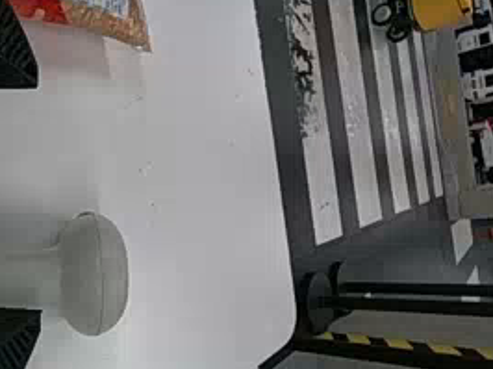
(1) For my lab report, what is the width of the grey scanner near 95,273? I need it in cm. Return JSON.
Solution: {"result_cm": 3.3}
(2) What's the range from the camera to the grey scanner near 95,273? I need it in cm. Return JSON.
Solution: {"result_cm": 19.6}
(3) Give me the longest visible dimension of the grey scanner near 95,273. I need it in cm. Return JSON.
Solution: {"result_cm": 6.3}
